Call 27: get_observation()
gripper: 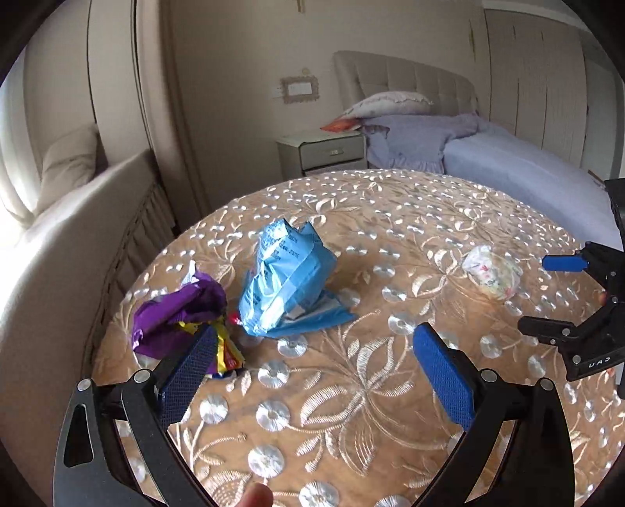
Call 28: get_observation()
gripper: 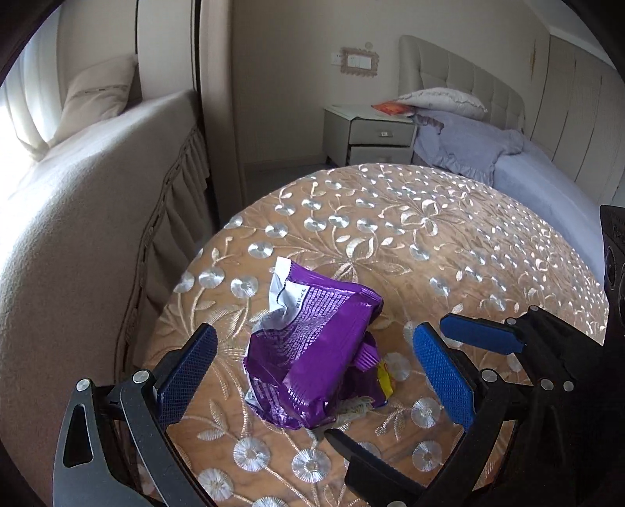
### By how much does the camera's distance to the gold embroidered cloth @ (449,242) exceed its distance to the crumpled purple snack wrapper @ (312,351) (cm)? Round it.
15 cm

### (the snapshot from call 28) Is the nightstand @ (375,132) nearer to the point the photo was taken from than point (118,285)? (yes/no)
no

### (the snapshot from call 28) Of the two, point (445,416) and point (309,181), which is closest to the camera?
point (445,416)

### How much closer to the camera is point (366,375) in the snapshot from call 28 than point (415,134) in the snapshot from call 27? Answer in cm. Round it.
93 cm

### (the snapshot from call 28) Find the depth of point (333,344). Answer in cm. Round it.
11 cm

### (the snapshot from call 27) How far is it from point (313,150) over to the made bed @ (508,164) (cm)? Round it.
103 cm

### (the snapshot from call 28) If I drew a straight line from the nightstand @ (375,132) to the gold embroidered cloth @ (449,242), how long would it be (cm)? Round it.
118 cm

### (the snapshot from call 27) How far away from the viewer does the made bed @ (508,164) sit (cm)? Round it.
71 cm

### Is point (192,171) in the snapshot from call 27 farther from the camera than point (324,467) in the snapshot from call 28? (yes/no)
yes

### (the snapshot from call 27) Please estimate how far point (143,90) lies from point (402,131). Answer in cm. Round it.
127 cm

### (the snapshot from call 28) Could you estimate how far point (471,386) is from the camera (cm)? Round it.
6 cm

